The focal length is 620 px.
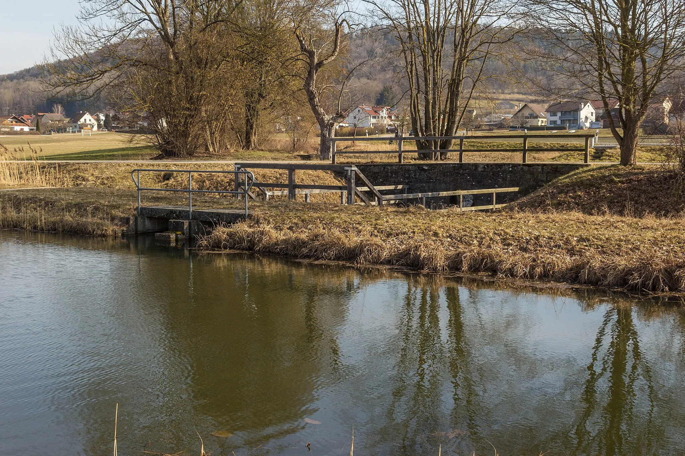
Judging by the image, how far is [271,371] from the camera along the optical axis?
6.55 m

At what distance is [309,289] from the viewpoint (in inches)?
402

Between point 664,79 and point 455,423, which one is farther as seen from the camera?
point 664,79

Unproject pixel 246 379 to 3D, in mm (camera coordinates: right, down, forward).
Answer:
(-990, 1554, 6320)

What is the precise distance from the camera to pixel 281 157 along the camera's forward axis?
30.7m

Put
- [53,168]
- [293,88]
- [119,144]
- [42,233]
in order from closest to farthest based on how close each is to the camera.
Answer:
[42,233] < [53,168] < [293,88] < [119,144]

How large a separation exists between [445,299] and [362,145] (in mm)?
27393

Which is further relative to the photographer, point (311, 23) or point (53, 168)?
point (311, 23)

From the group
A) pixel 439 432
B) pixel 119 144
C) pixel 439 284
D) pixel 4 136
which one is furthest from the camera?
pixel 4 136

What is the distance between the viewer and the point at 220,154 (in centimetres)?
2848

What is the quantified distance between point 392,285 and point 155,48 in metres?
21.1

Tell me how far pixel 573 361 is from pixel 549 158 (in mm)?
19663

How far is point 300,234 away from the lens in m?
12.8

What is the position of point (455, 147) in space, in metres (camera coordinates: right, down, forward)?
(5.77, -4.11, 31.56)

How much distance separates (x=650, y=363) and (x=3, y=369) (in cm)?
703

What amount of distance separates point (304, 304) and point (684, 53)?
541 inches

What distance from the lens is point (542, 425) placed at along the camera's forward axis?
5.27 meters

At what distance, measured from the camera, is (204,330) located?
793 cm

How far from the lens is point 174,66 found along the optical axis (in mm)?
26094

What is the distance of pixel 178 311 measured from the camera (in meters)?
8.88

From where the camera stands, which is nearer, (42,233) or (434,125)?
(42,233)

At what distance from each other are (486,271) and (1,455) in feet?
26.6

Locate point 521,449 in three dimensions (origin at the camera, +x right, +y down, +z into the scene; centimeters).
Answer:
(141, 175, 488)
